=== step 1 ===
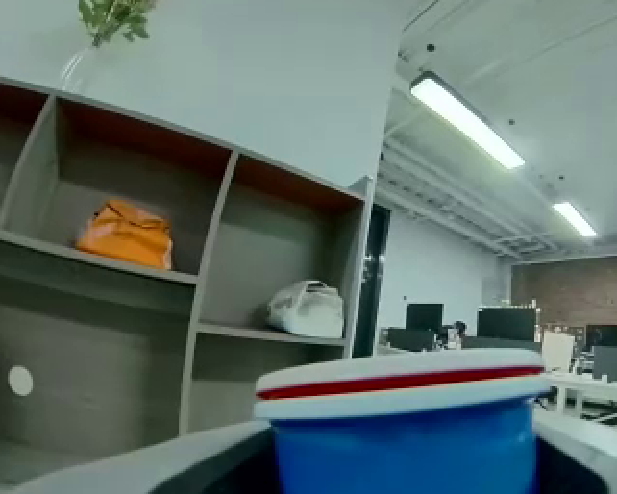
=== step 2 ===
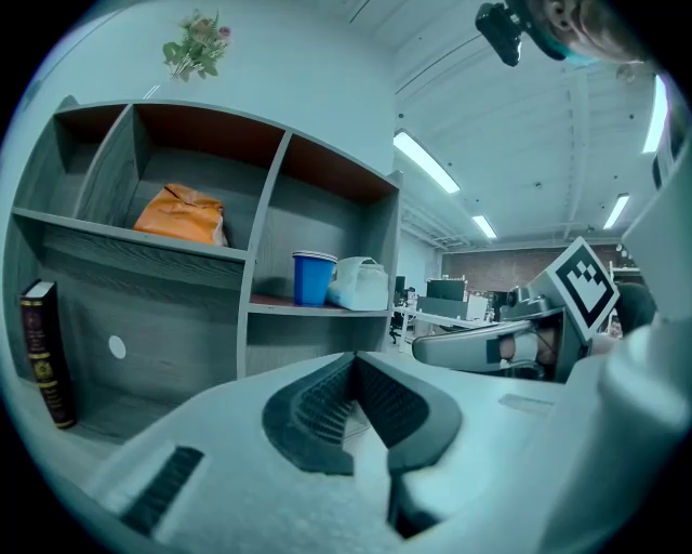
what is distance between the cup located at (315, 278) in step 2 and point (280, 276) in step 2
It's about 0.12 metres.
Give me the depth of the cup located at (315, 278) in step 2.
Roughly 0.26 metres from the viewpoint.
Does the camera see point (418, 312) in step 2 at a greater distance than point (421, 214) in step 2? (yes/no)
No.
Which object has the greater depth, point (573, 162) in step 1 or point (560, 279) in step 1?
That would be point (560, 279) in step 1.
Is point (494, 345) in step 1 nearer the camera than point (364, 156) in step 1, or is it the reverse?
That's point (364, 156) in step 1.
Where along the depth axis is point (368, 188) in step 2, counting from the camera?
The depth is 0.36 metres.
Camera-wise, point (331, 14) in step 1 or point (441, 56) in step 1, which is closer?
Point (331, 14) in step 1.
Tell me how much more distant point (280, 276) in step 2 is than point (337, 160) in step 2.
Around 0.06 metres, I think.
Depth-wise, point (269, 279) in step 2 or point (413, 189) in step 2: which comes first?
Closer: point (269, 279) in step 2
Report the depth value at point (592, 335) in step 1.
Roughly 2.47 metres.
